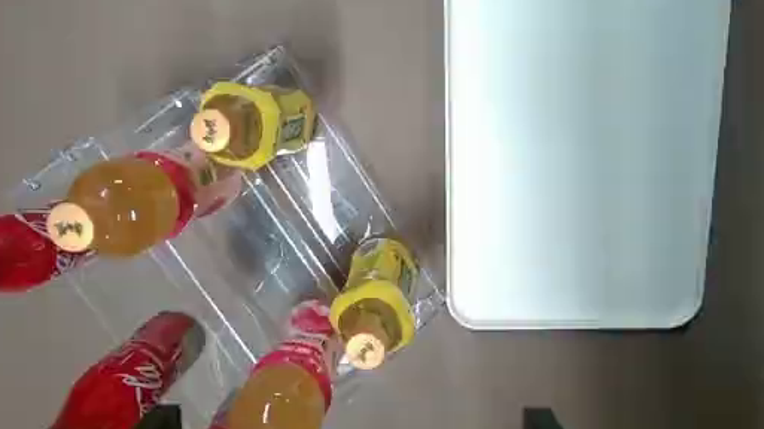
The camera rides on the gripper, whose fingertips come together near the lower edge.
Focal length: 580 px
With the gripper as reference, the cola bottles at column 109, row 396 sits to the left.
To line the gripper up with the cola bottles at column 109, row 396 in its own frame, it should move 177 mm to the left and 87 mm down.
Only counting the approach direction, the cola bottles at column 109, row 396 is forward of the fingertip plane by 207 mm.
